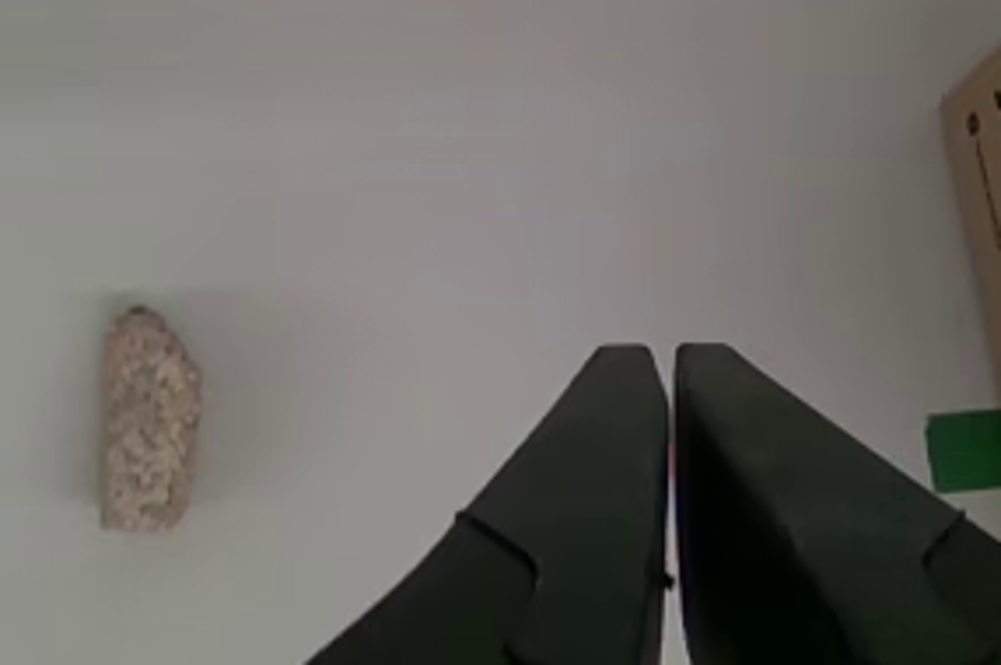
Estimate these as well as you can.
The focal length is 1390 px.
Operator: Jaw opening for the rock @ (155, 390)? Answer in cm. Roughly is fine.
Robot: 3
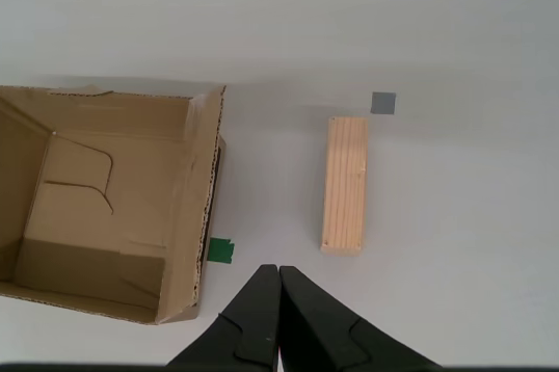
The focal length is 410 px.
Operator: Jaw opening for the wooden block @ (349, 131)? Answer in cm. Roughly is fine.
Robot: 3
